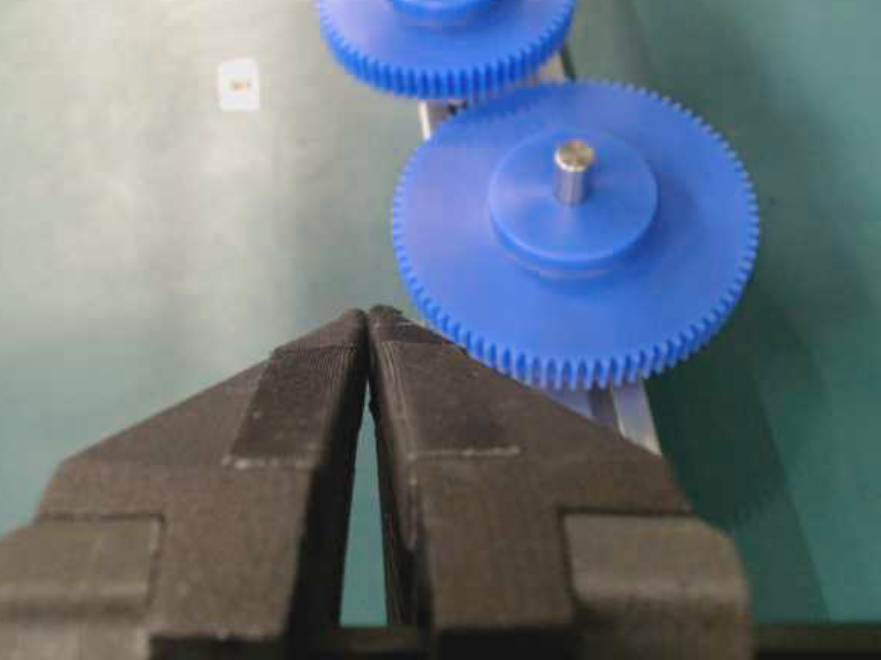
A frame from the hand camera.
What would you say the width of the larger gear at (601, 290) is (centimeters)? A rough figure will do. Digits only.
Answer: 12
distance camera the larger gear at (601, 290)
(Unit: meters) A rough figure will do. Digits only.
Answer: 0.32
